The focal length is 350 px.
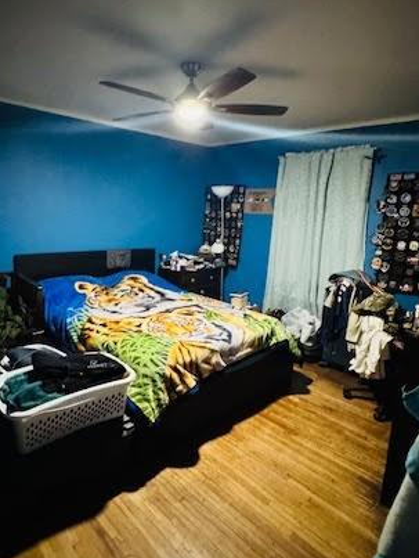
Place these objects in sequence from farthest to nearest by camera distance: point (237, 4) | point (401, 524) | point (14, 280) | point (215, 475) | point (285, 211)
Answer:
point (285, 211), point (14, 280), point (215, 475), point (237, 4), point (401, 524)

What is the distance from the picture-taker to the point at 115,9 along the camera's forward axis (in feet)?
5.42

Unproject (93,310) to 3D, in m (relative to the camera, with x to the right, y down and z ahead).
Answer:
(-1.00, 0.25, 2.89)

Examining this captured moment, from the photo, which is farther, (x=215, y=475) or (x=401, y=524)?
(x=215, y=475)

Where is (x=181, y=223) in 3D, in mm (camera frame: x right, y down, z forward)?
(-427, -837, 5010)

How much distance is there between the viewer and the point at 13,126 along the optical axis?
3.24 meters

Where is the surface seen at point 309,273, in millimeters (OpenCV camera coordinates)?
(1140, -91, 4133)

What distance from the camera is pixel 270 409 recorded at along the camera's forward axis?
9.38 ft

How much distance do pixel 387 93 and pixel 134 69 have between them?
6.43ft

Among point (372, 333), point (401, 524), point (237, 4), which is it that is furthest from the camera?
point (372, 333)

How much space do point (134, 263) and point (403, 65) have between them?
337cm

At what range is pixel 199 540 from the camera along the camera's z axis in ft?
5.55

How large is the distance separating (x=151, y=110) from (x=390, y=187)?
249 cm

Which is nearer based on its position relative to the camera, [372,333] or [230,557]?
[230,557]

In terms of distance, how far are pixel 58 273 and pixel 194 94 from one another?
254 cm

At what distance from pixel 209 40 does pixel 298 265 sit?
2785 millimetres

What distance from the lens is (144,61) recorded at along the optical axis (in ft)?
7.36

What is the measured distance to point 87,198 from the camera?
3935 millimetres

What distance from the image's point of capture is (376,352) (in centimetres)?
286

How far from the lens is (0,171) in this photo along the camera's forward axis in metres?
3.24

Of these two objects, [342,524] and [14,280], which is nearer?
[342,524]

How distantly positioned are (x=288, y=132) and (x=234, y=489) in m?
3.67

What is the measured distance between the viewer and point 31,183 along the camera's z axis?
3455 millimetres
